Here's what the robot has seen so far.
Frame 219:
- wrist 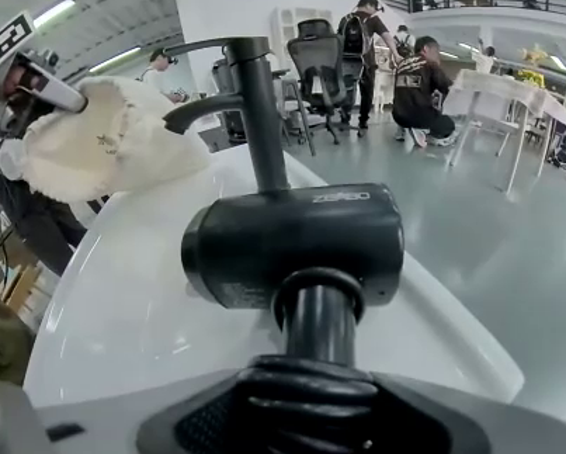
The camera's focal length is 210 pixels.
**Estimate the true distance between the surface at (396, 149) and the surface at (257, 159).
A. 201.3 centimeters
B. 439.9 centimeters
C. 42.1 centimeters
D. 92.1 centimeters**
A

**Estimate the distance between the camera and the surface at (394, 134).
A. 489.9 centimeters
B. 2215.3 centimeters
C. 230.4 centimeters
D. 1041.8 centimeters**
C

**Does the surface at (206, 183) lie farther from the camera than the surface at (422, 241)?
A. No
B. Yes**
A

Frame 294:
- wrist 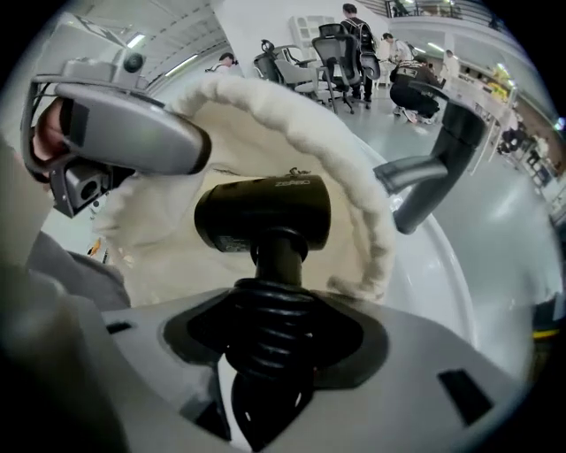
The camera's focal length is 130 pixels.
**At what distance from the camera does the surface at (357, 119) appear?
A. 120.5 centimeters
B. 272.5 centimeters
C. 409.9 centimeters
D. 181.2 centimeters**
A

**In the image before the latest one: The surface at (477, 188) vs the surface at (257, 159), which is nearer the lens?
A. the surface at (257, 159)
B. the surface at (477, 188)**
A

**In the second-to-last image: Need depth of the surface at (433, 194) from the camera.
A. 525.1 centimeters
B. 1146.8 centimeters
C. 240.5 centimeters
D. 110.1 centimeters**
D

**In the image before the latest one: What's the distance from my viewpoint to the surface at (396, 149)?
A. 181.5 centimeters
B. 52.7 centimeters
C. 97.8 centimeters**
A

